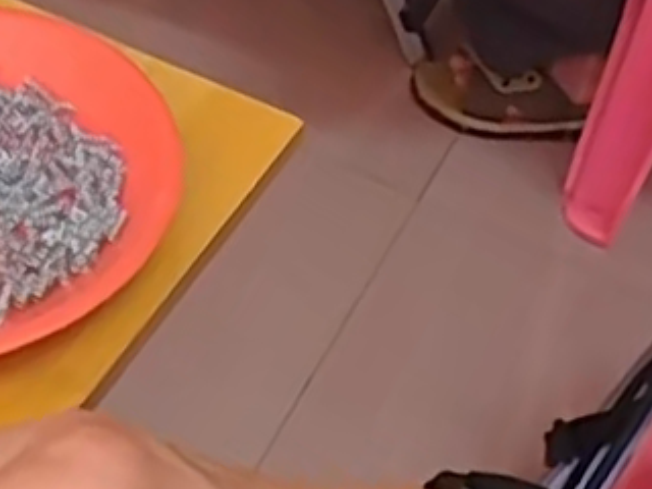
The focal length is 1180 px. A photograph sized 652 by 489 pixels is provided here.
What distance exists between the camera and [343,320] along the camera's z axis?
118.2 centimetres

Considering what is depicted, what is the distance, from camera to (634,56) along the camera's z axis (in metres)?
1.119

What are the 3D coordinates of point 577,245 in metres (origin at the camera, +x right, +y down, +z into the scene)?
(0.258, 0.001, 1.233)

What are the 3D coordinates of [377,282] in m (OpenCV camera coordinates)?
(0.052, 0.038, 1.206)

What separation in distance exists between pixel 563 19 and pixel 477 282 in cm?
28.2

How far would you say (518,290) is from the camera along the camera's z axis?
1.230 meters

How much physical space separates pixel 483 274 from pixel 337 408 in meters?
0.216

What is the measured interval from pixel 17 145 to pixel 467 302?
0.792 m

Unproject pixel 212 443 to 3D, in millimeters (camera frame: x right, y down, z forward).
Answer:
(-104, 182, 1079)

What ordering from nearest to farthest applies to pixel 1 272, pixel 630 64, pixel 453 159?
pixel 1 272, pixel 630 64, pixel 453 159

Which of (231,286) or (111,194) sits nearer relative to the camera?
(111,194)

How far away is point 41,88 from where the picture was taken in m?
0.509

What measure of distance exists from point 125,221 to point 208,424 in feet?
2.151

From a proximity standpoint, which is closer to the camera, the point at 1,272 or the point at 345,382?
the point at 1,272

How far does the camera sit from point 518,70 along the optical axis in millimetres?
1291

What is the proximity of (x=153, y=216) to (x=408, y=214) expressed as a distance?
2.605ft

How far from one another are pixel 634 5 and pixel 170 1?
1.959ft

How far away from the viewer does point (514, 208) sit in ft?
4.124

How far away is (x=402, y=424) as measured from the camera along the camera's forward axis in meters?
1.162

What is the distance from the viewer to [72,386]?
0.431 meters

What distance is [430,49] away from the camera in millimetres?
1329

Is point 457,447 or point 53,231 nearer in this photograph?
point 53,231

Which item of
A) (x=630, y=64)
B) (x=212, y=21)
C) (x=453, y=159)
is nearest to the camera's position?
(x=630, y=64)
